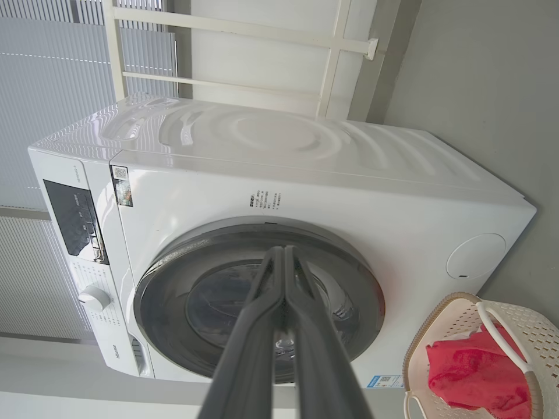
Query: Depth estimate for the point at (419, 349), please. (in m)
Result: I'd say 0.538 metres.
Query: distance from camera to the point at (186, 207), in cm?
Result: Roughly 43.8 centimetres.
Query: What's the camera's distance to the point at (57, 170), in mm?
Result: 416 millimetres from the camera.
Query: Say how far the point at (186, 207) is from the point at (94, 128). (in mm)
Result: Around 258 millimetres, point to point.
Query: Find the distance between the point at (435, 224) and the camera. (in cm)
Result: 44.5 centimetres or so.
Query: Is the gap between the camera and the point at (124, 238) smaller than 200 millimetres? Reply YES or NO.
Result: NO
